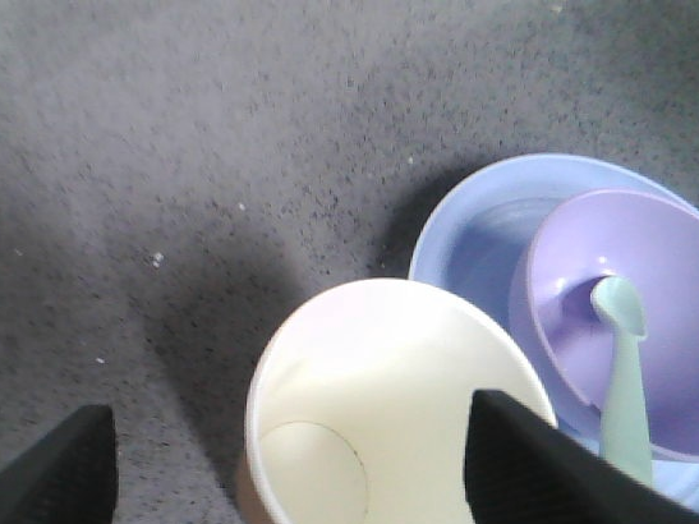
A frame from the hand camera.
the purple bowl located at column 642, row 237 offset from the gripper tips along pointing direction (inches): 8.3
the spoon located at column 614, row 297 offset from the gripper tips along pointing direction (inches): 8.4
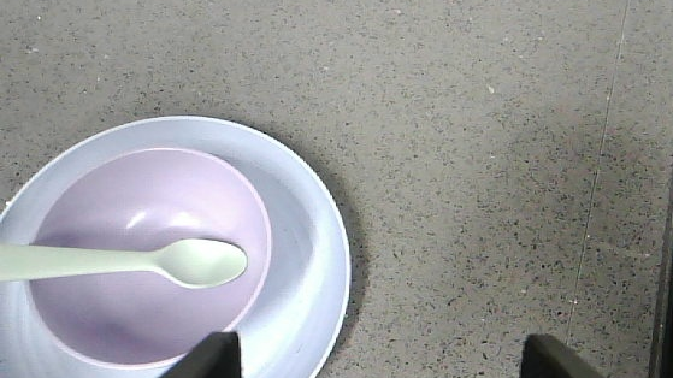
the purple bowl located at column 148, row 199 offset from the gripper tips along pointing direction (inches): 11.0
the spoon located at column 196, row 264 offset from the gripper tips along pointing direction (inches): 9.8
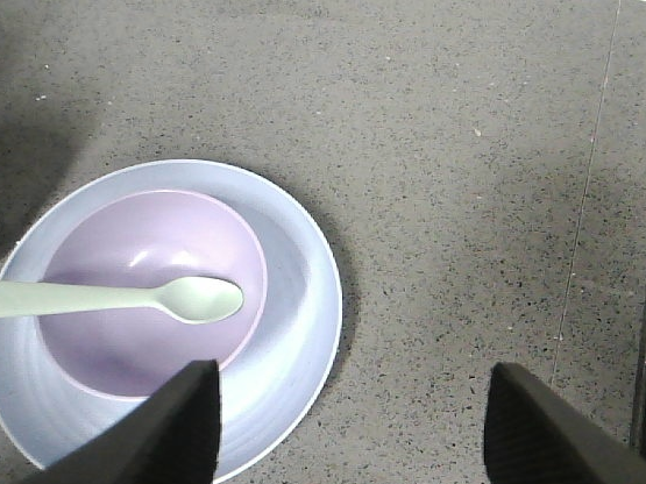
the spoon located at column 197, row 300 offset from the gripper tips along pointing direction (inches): 9.8
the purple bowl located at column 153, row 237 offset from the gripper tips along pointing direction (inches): 11.1
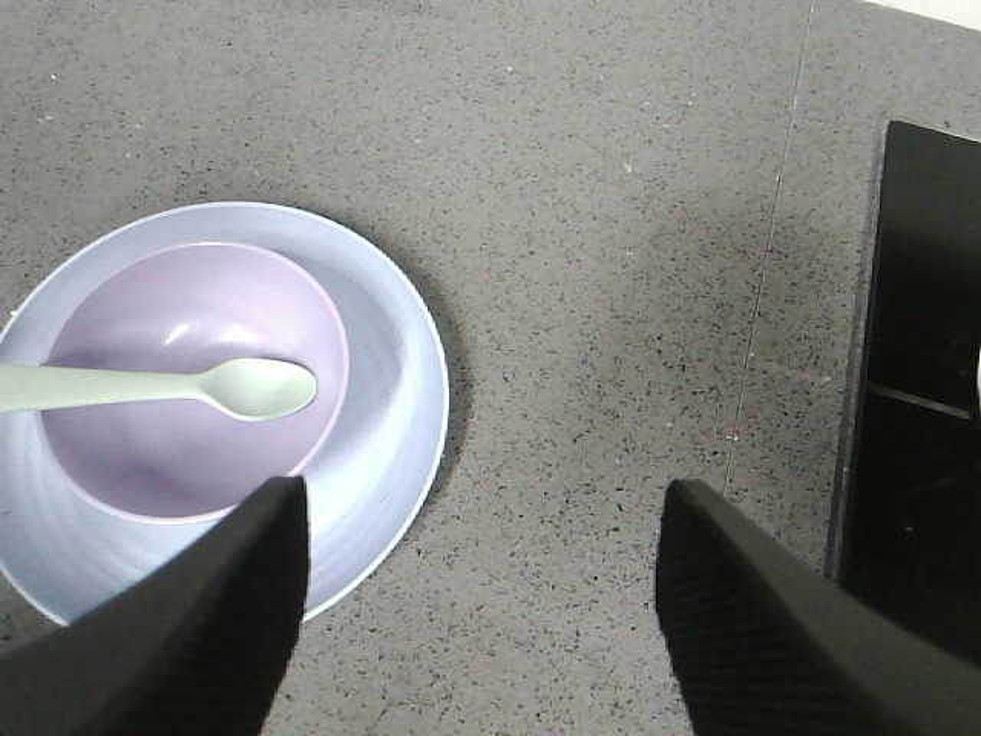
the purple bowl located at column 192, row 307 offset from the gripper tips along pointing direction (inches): 11.0
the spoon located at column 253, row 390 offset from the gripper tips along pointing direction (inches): 9.8
